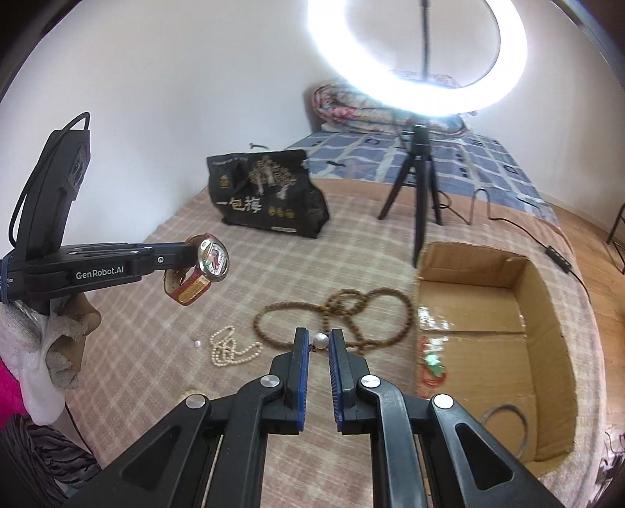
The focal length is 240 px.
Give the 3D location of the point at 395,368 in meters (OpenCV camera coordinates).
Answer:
(0.085, 0.102, 0.226)

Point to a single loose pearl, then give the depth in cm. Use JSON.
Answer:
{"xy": [197, 344], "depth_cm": 27.6}

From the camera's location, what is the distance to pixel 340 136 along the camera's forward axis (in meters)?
0.974

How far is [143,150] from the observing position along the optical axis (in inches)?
16.75

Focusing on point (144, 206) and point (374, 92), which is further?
point (144, 206)

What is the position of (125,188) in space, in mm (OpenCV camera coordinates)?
(-450, -197, 418)

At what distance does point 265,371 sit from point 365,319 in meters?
0.131

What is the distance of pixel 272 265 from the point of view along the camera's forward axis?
369 millimetres

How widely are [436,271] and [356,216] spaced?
0.203m

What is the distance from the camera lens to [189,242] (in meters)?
0.181

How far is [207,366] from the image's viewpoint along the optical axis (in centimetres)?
25.6

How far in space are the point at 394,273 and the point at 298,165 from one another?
0.212 m

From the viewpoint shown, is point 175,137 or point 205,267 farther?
point 175,137

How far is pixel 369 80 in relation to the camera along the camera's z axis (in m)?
0.214

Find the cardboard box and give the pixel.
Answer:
[547,313]

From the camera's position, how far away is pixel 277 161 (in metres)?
0.345

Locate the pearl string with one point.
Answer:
[230,348]

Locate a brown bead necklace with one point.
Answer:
[343,313]

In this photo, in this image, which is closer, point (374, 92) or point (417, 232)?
point (374, 92)

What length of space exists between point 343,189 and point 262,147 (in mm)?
493

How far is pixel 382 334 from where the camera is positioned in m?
0.261

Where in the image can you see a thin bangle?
(503, 426)

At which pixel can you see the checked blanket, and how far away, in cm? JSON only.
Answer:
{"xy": [175, 332], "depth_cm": 29.7}
